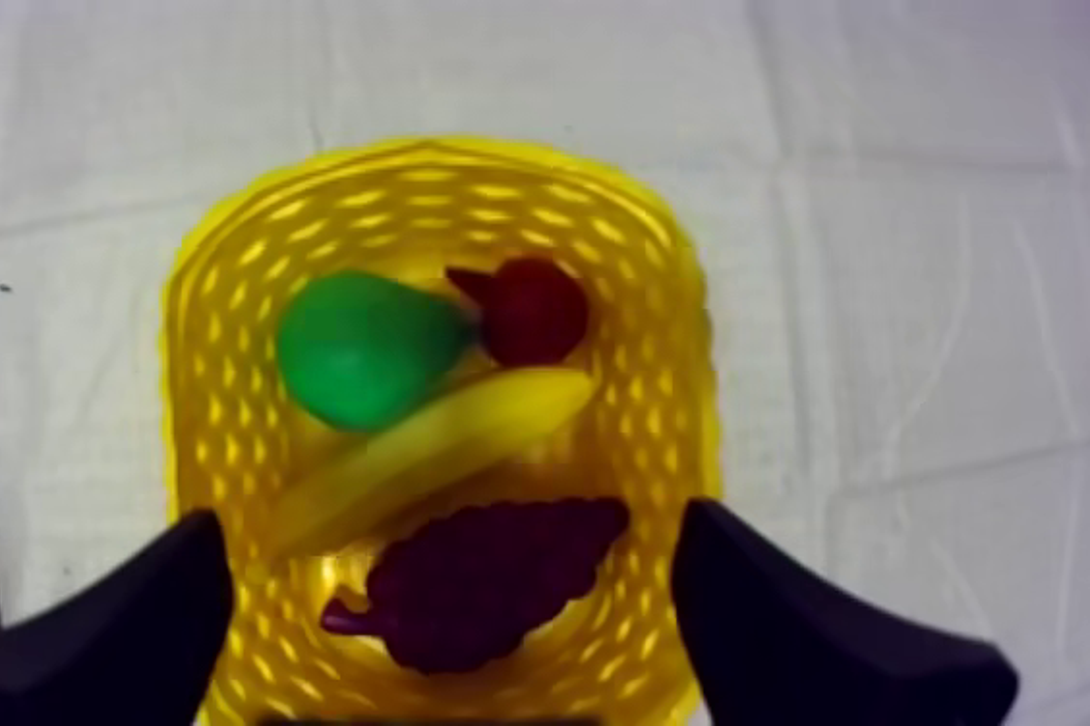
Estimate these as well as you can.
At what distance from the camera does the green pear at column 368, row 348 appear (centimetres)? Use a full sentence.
From the viewpoint of this photo, the green pear at column 368, row 348 is 27.9 cm away.
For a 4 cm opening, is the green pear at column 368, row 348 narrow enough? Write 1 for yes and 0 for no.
0
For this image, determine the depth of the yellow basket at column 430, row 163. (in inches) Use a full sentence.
The distance between the lens and the yellow basket at column 430, row 163 is 9.8 in.
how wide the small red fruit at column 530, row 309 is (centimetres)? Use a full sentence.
The physical width of the small red fruit at column 530, row 309 comes out to 4.4 cm.
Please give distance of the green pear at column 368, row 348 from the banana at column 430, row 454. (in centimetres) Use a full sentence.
The distance from the green pear at column 368, row 348 to the banana at column 430, row 454 is 5.1 cm.
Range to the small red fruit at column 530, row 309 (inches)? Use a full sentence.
Along the camera's viewing axis, the small red fruit at column 530, row 309 is 11.8 in out.
